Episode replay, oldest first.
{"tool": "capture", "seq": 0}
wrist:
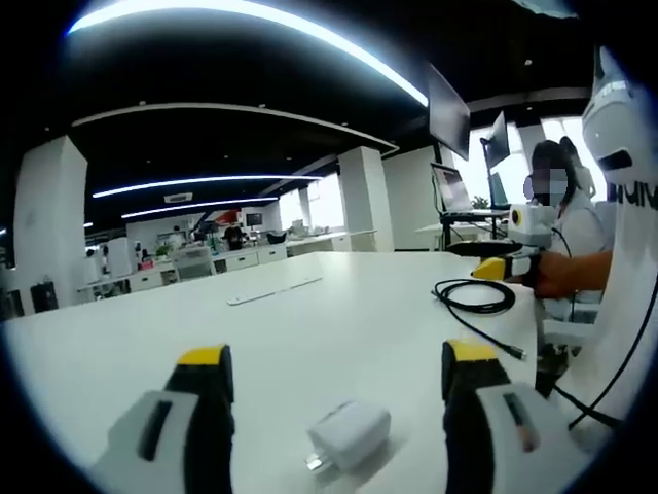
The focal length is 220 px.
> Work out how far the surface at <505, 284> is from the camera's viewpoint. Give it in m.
0.34 metres.
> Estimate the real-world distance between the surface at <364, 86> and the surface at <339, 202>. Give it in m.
3.65 metres.
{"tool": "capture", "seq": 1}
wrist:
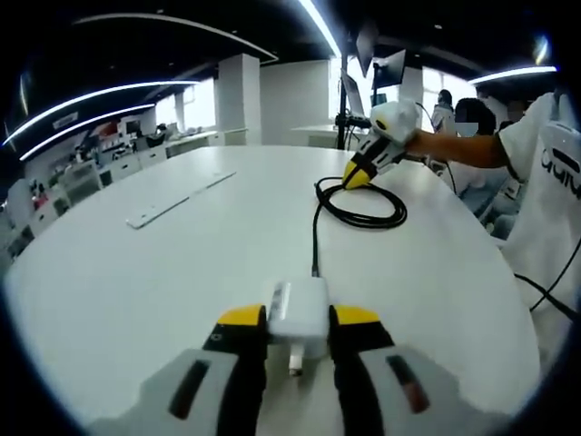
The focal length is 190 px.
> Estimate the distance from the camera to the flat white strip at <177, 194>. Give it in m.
0.36 metres.
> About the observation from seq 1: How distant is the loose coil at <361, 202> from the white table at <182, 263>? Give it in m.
0.29 metres.
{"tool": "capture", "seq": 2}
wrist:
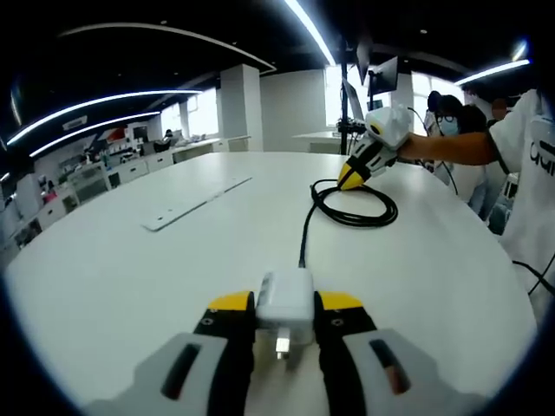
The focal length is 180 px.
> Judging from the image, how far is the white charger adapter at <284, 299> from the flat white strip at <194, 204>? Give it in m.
0.30 metres.
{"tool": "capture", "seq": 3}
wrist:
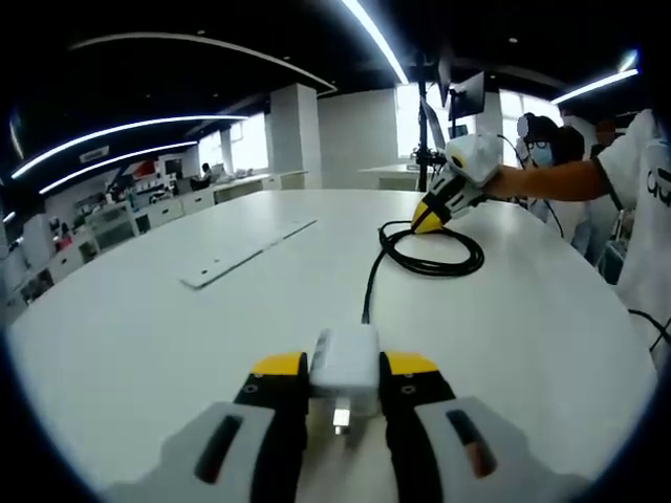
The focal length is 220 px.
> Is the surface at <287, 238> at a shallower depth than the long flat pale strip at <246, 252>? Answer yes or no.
No.
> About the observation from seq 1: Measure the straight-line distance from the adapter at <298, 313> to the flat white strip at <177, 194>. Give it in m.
0.39 metres.
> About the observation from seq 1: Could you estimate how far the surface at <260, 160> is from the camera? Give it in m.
0.61 metres.
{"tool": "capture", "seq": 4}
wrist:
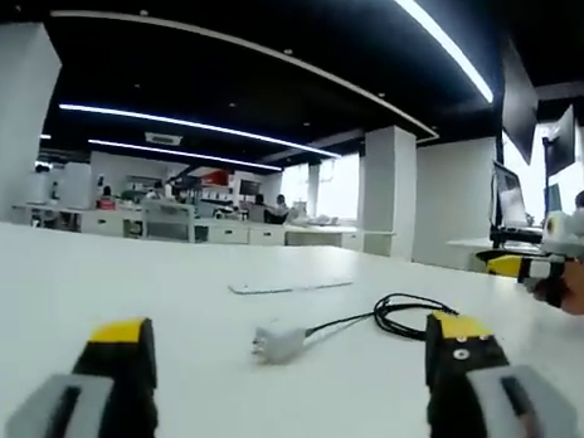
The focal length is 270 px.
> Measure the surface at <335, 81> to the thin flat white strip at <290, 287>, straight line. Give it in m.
3.45 metres.
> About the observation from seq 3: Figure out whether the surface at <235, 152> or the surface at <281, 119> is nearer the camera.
The surface at <281, 119>.
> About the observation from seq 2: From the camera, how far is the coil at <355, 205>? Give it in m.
0.30 metres.
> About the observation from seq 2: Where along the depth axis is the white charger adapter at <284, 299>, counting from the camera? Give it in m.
0.09 metres.
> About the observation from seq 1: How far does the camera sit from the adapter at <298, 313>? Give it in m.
0.09 metres.
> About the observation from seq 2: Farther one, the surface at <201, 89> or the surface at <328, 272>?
The surface at <201, 89>.
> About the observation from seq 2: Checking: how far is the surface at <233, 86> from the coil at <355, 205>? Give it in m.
4.80 metres.
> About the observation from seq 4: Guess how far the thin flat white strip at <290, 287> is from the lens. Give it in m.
0.54 metres.
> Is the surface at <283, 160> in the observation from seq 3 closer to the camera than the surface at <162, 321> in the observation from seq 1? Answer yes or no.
No.
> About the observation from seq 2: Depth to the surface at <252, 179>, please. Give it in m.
0.47 metres.
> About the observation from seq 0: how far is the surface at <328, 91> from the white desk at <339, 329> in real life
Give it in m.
3.26 metres.
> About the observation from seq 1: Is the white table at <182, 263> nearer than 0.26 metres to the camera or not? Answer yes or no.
Yes.
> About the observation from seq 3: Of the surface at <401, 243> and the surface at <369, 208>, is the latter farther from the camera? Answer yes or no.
Yes.
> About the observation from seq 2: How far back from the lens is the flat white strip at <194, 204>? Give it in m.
0.33 metres.
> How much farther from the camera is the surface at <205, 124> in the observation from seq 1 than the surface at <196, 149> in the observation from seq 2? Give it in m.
1.94 metres.
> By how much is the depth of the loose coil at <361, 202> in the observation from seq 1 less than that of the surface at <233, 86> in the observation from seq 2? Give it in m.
3.44 metres.
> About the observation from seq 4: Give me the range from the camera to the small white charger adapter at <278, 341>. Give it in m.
0.25 metres.
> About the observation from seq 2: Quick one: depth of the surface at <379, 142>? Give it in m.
0.30 metres.
